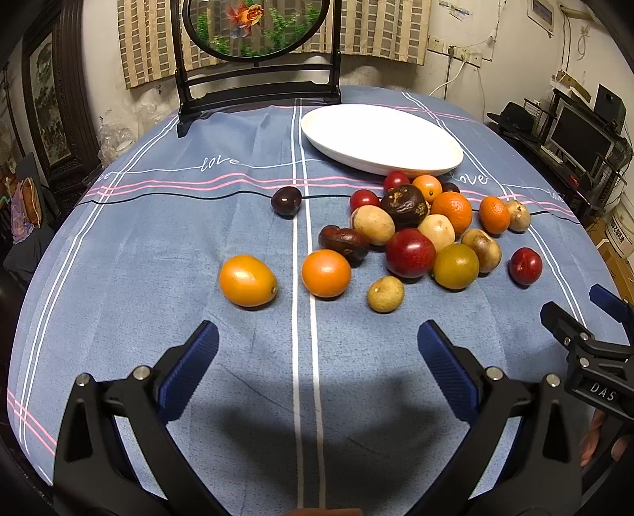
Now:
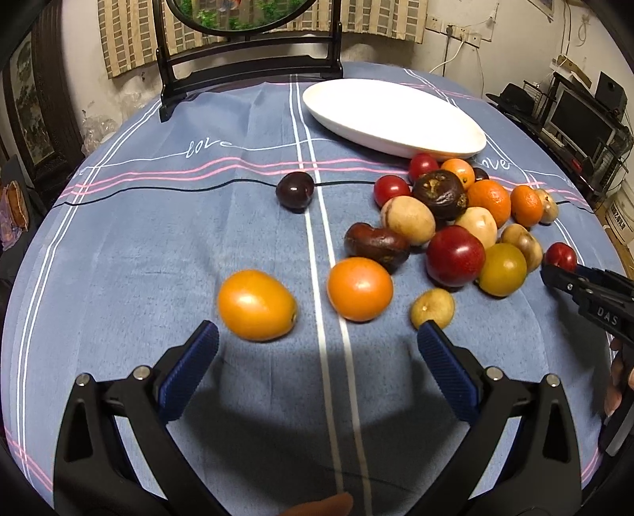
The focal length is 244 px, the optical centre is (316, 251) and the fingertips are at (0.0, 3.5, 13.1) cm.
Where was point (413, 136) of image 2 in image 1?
[392, 157]
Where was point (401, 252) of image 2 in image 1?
[360, 247]
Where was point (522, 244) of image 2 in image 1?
[477, 245]
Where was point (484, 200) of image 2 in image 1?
[444, 209]
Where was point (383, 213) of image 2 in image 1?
[351, 219]
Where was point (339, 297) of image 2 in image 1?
[308, 277]
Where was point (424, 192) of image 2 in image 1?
[388, 202]
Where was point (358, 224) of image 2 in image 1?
[329, 226]
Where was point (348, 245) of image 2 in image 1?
[319, 241]
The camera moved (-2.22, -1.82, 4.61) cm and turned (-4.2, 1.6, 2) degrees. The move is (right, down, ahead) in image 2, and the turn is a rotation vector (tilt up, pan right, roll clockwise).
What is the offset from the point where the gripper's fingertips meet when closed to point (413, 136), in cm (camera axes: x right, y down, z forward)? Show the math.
Same point in image 1: (392, 157)
Lens distortion: too large to triangulate
Depth ~ 26.7 cm
Right of the camera ~ 12.3 cm
Down from the camera ~ -14.6 cm
From the fingertips = (right, down, depth) - fingertips = (12.3, -14.6, 26.7) - (0.0, 3.5, 13.1) = (12.3, -18.1, 13.6) cm
Between the fingers? no
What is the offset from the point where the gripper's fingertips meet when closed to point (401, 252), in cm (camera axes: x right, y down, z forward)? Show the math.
Same point in image 1: (360, 247)
Lens distortion: too large to triangulate
Depth ~ 13.6 cm
Right of the camera ~ 5.0 cm
Down from the camera ~ 0.1 cm
From the fingertips = (right, down, depth) - fingertips = (5.0, 0.1, 13.6) - (0.0, 3.5, 13.1) = (5.0, -3.4, 0.5) cm
Between the fingers? no
